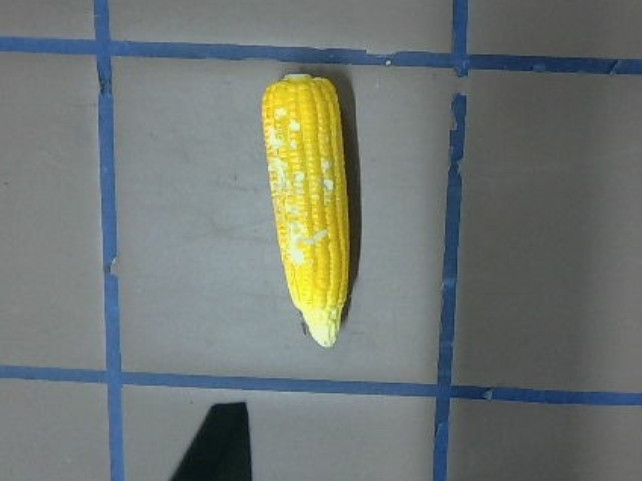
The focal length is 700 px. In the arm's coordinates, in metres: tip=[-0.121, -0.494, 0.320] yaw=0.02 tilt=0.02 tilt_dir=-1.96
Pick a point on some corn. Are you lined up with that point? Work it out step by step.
Corn: pixel (311, 209)
Spot straight below the gripper: (428, 187)
Error right in the image ≈ -0.074 m
Error up in the image ≈ -0.006 m
Image right, in the arm's axes = (cos(yaw), sin(yaw)) = (cos(0.02), sin(0.02)) = (1.000, 0.020)
Image up, in the arm's axes = (-sin(yaw), cos(yaw)) = (-0.020, 1.000)
Move = error right · image right + error up · image up = -0.074 · (1.000, 0.020) + (-0.006) · (-0.020, 1.000) = (-0.074, -0.007) m
Target = tip + move = (-0.121, -0.494) + (-0.074, -0.007) = (-0.195, -0.501) m
Length of the move = √((-0.074)² + (-0.007)²) = 0.074 m
Lined up (within 0.02 m)? 0.074 ≥ 0.02, so no
